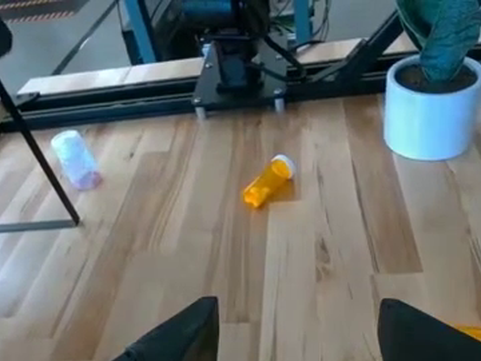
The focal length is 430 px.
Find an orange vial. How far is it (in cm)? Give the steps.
Pixel: (278, 173)
Opposite edges: (247, 203), (291, 159)
Apparent size = sqrt((291 - 247)**2 + (203 - 159)**2) = 62 px
Real size ~ 6.7 cm
Distance from the camera = focal length * real size / apparent size = 430 * 6.7 / 62 = 46.5 cm
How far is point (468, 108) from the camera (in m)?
0.426
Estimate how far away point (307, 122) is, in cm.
55.1
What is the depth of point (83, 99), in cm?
64.7
